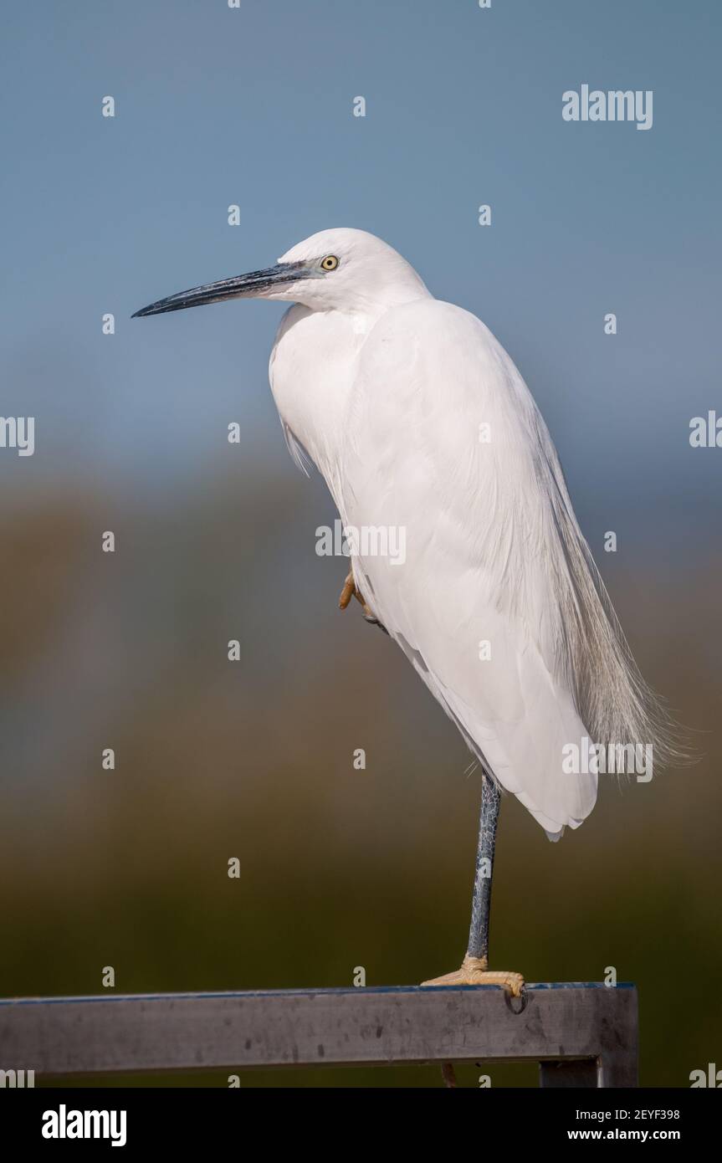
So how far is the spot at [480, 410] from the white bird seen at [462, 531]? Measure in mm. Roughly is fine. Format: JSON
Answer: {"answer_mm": 65}
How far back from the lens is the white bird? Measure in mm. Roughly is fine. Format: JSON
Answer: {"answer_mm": 910}
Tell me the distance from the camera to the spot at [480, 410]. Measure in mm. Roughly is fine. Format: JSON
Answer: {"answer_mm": 913}
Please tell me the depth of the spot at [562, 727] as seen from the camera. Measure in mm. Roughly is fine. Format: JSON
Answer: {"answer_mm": 881}
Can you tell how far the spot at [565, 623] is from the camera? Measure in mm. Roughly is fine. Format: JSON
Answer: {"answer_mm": 922}
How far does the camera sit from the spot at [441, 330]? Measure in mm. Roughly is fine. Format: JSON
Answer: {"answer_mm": 919}
